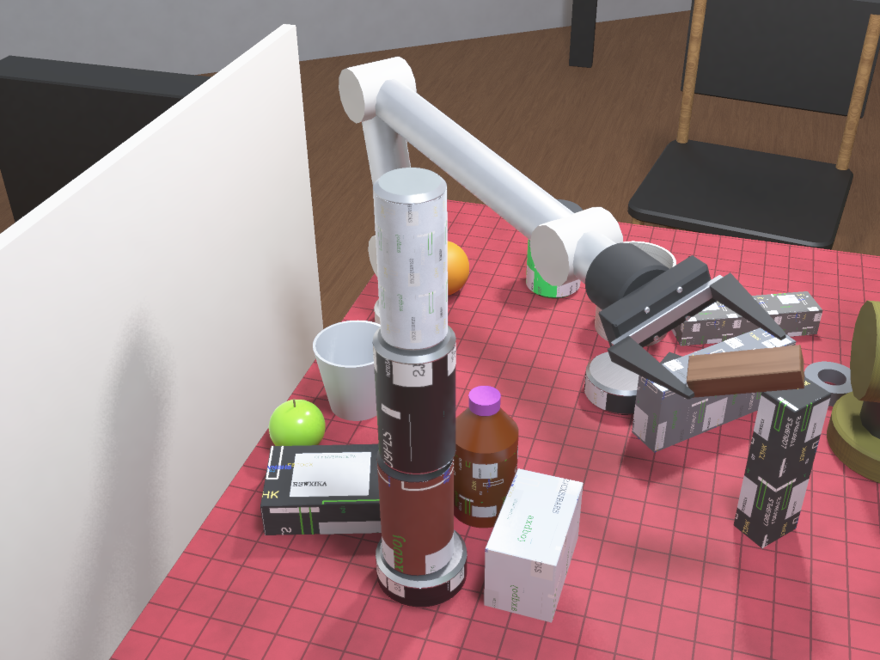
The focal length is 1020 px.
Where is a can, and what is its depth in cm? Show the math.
Pixel: (416, 405)
Edge pixels: (376, 400), (455, 399)
Apparent size = √((455 − 376)² + (400 − 399)²) = 79 px
True size ≈ 6.4 cm
Depth = focal length × true size ÷ apparent size = 1020 × 6.4 ÷ 79 = 82.6 cm
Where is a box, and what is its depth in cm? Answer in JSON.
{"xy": [321, 490], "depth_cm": 100.4}
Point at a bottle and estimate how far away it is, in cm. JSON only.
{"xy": [484, 459], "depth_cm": 96.4}
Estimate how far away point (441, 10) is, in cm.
446.2
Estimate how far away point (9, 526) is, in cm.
105.7
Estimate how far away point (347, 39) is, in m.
4.387
